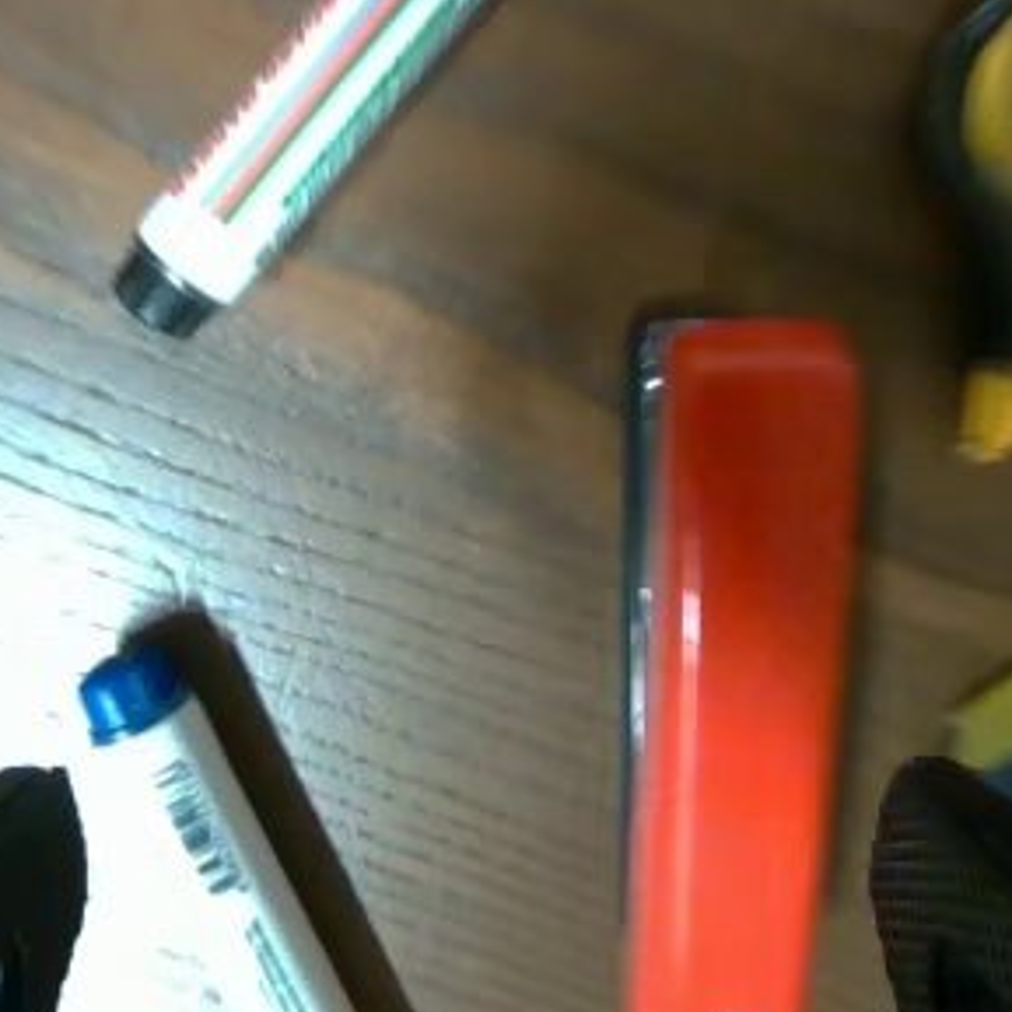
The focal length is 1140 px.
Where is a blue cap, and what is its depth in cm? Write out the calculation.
Location: (134, 691)
Edge pixels: (86, 706), (180, 679)
Apparent size = √((180 − 86)² + (706 − 679)²) = 98 px
Actual size ≈ 1.3 cm
Depth = focal length × actual size / apparent size = 1140 × 1.3 / 98 = 15.1 cm
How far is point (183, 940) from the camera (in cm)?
17.5
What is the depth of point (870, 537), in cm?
16.4
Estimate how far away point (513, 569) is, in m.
0.164
